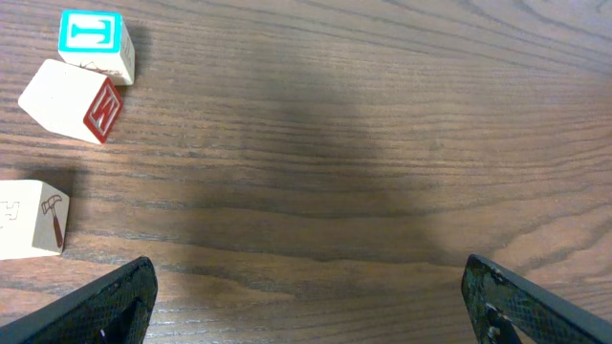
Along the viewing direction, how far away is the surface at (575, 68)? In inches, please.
12.4 in
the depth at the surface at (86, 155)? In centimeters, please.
17.9 cm
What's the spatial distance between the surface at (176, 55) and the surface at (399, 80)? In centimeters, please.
17.2 cm
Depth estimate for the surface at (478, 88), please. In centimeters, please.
27.2 cm
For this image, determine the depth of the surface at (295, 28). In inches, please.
9.8 in
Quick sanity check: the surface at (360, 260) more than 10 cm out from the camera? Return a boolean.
true
